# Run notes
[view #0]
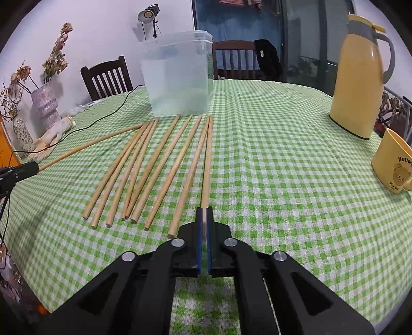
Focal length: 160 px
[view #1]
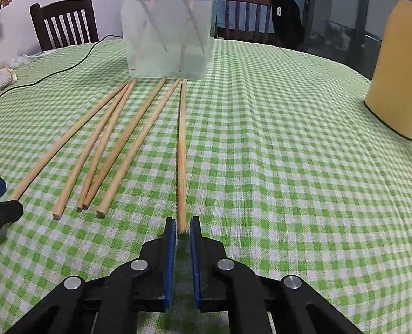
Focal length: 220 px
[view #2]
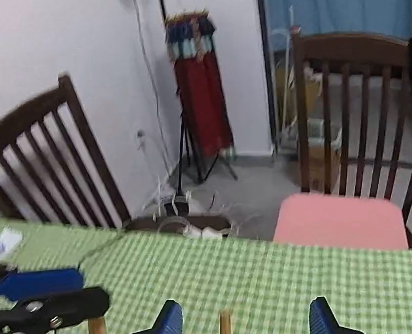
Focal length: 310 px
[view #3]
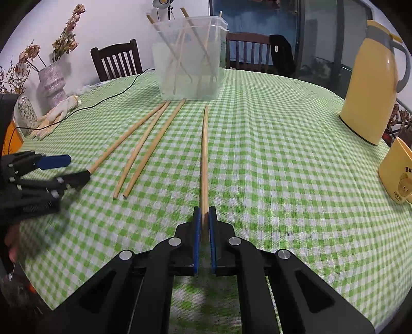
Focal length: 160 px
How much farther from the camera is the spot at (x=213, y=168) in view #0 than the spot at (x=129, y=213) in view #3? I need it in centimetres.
6.3
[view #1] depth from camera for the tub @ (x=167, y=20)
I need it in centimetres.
24.8
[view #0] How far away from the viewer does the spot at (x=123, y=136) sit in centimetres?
29.1
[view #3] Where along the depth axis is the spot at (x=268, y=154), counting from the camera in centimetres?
18.3
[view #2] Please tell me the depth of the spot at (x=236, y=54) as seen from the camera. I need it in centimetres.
157.4
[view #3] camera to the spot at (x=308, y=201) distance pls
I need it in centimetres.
13.3
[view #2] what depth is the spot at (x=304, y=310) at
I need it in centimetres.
32.6
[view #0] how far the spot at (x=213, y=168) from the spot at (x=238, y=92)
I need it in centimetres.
34.2
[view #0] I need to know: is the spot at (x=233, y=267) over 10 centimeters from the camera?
Nope
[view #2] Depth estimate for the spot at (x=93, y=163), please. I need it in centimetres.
97.6
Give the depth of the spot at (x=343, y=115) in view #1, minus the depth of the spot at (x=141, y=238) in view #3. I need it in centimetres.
16.2
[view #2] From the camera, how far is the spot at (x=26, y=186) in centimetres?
77.7
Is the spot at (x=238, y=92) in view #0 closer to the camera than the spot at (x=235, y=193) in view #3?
Nope
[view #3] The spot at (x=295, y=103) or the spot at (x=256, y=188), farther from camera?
spot at (x=295, y=103)
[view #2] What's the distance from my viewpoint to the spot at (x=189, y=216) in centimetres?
102.5
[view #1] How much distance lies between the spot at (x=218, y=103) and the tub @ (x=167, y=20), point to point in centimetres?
14.2
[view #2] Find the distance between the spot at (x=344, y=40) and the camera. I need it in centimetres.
68.2
